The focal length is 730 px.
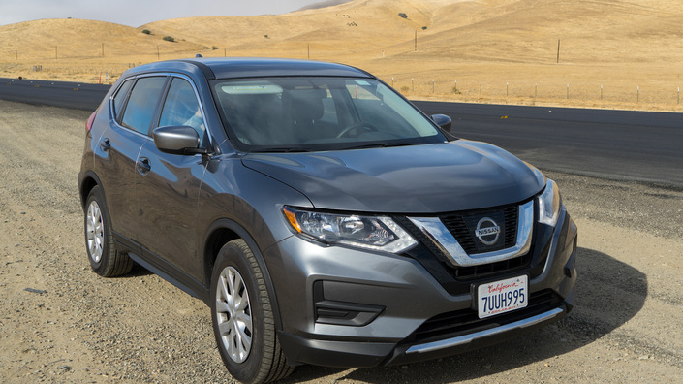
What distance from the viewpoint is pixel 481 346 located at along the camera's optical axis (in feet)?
12.3

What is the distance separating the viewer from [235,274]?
4.05 metres

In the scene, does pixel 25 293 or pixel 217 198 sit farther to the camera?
pixel 25 293

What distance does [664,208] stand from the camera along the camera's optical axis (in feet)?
29.1

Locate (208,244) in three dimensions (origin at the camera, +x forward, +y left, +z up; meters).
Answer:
(4.33, 0.79, -0.31)

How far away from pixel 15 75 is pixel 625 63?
210 ft

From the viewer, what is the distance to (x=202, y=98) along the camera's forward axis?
15.6 ft

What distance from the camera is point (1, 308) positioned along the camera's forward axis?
17.9ft

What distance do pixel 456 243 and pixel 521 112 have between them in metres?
24.7

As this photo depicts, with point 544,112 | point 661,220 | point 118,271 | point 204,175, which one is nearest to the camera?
point 204,175

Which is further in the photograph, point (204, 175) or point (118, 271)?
point (118, 271)

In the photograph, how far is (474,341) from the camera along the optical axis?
12.1ft

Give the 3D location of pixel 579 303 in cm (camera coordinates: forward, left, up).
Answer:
(530, -175, -82)

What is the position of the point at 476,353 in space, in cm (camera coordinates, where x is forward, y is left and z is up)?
(445, -83, -99)

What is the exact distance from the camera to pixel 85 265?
6662 mm

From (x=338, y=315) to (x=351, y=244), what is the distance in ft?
1.19

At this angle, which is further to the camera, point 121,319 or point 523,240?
point 121,319

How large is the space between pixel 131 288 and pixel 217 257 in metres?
2.11

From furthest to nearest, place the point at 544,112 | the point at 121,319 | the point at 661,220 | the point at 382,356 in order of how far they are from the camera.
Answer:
the point at 544,112 > the point at 661,220 > the point at 121,319 > the point at 382,356

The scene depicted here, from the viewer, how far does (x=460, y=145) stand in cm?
485

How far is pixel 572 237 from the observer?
4.31 metres

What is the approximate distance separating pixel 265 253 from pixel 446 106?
95.8 ft

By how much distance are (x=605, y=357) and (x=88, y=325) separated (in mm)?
3441
